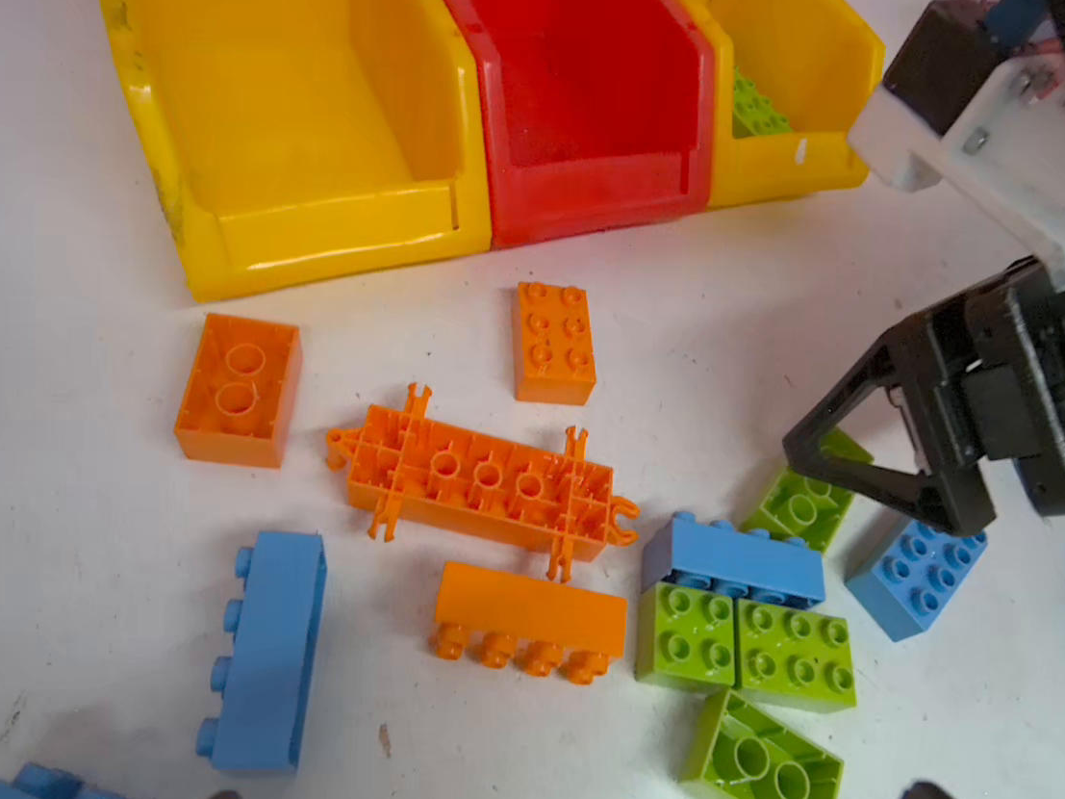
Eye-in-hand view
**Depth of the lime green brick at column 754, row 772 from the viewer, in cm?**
The camera is 22.5 cm from the lime green brick at column 754, row 772.

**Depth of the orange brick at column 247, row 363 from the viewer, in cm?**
The camera is 24.2 cm from the orange brick at column 247, row 363.

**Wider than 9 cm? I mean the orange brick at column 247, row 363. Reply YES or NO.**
NO

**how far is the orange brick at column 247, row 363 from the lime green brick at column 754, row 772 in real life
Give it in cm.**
My estimate is 22.9 cm.

